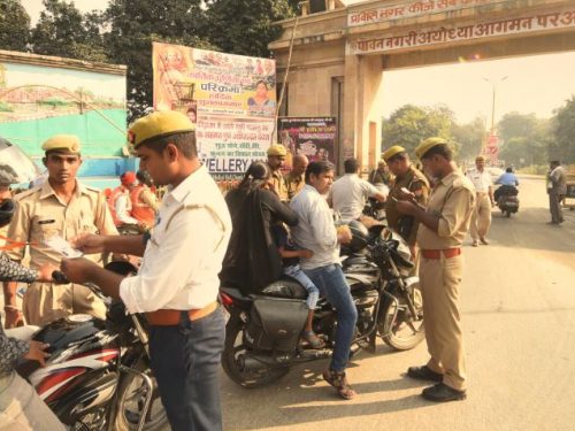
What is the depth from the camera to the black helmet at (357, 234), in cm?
440.6
